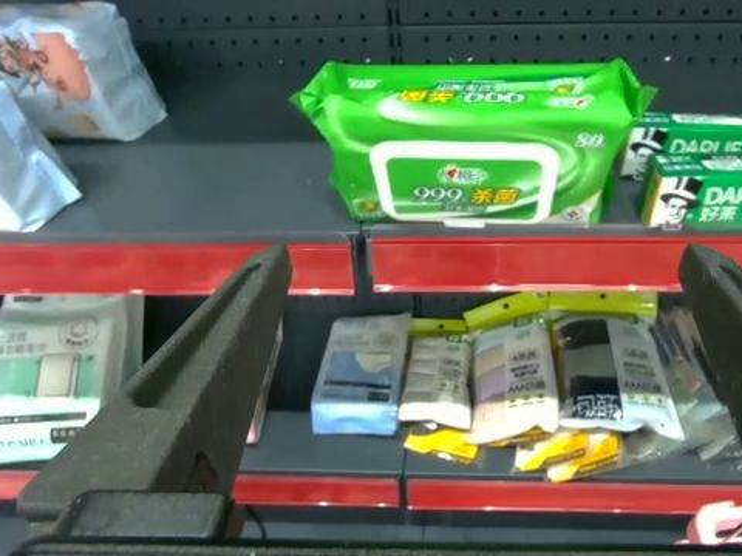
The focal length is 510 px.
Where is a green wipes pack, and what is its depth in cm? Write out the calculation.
Pixel: (473, 145)
Edges: (330, 144), (622, 142)
Size in the image = √((622 - 330)² + (144 - 142)²) = 292 px
Actual size ≈ 17.4 cm
Distance = focal length × actual size / size in the image = 510 × 17.4 / 292 = 30.4 cm
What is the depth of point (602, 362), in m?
0.67
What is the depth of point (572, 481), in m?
0.66
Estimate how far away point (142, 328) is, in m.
0.84
